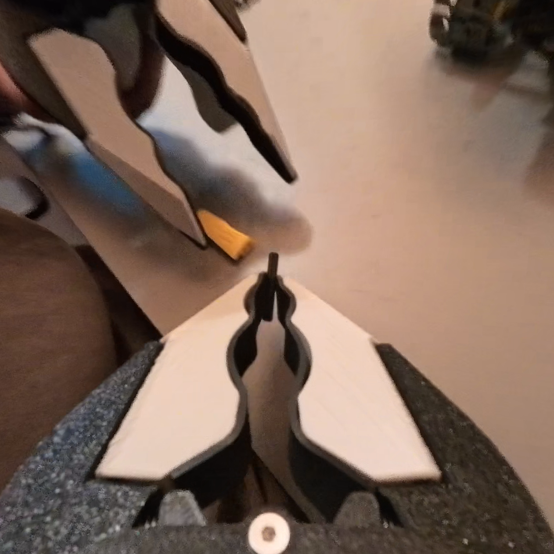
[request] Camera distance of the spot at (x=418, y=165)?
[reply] It's about 21.0 centimeters away.
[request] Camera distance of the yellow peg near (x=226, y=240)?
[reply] It's about 19.5 centimeters away.
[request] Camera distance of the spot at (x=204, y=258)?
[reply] It's about 20.0 centimeters away.
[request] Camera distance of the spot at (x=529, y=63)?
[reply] It's about 23.8 centimeters away.
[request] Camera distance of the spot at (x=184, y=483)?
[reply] It's about 6.0 centimeters away.
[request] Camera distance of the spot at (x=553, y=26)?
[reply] It's about 16.1 centimeters away.
